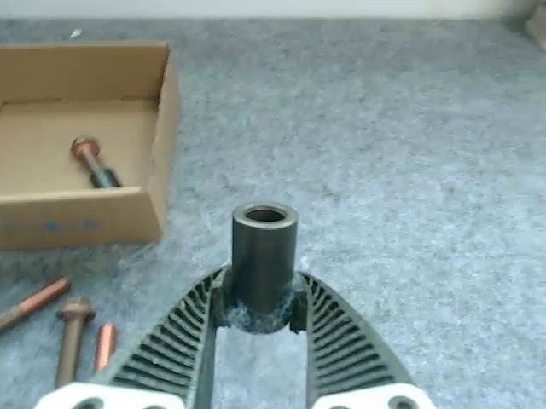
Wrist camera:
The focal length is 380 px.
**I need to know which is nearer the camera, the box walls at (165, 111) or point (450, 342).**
Point (450, 342).

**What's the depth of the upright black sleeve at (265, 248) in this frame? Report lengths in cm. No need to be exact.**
10 cm.

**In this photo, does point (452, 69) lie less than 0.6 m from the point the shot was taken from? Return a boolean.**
True

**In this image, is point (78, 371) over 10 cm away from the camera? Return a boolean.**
True

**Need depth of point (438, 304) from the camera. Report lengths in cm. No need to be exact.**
24 cm.

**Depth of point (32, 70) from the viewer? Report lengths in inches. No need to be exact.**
12 in.

